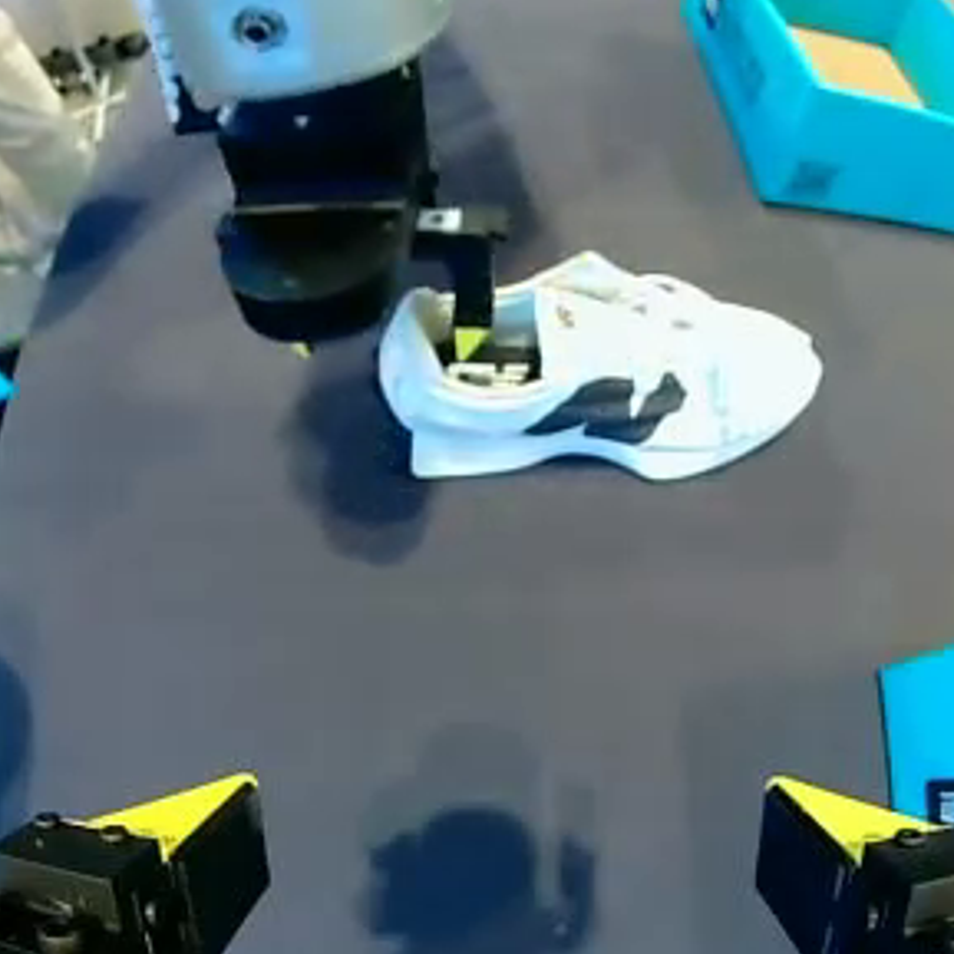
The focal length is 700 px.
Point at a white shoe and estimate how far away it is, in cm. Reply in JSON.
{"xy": [602, 371], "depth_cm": 37.0}
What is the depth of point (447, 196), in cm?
52.4
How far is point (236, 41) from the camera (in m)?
0.151
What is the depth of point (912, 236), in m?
0.548
